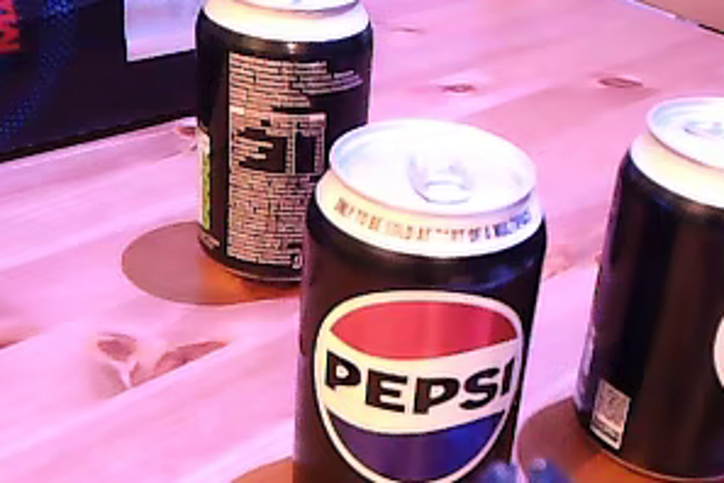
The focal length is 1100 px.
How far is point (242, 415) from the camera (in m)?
0.368
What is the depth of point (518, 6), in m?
0.810
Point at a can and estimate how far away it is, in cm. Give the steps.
Location: (427, 218)
Edges: (301, 328), (527, 345)
Span in the image = sqrt((527 - 301)^2 + (345 - 328)^2) = 227 px
Actual span: about 6.0 cm
Depth = focal length * actual span / span in the image = 1100 * 6.0 / 227 = 29.1 cm
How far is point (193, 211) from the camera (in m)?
0.486
